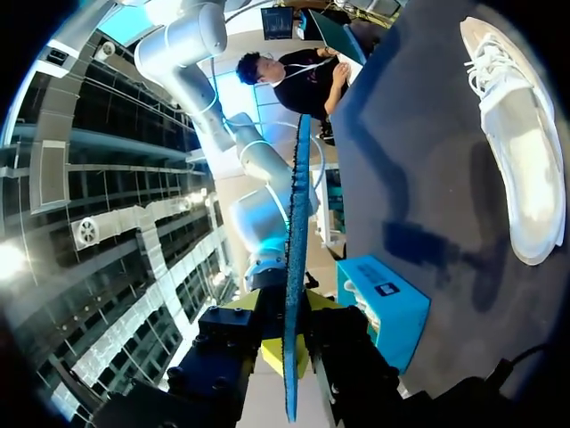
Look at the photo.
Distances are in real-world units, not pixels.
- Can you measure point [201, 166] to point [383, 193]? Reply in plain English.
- Point [383, 193] lies at a distance from point [201, 166] of about 7.21 m.
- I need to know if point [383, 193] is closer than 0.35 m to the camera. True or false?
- False
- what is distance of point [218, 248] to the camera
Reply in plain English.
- The photo places point [218, 248] at a depth of 7.17 m.
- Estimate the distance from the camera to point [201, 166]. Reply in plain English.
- In this image, the depth of point [201, 166] is roughly 6.56 m.
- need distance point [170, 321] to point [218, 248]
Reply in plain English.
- The real-world distance between point [170, 321] and point [218, 248] is approximately 3.54 m.
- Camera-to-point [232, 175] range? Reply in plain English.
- From the viewpoint of this photo, point [232, 175] is 2.24 m away.
